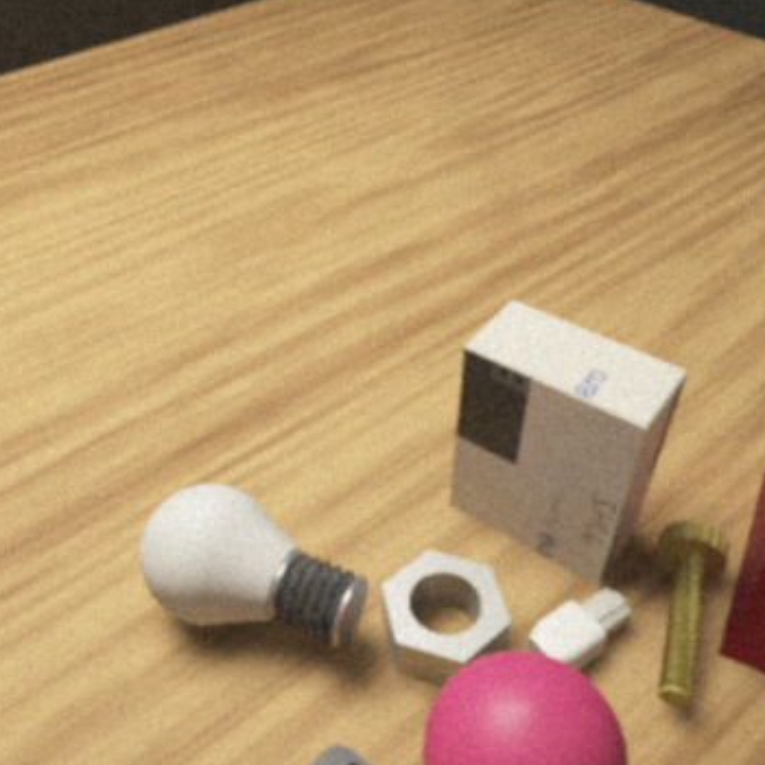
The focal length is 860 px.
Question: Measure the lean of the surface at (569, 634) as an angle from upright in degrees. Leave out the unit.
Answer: 89

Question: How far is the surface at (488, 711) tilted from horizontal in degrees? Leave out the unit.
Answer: 25

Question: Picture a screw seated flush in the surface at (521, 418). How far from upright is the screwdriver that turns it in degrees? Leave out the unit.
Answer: 90

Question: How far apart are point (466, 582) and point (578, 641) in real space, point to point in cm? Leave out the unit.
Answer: 4

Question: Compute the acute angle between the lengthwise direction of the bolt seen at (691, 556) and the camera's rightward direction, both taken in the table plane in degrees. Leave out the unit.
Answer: 70

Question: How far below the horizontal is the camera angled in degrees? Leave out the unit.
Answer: 43

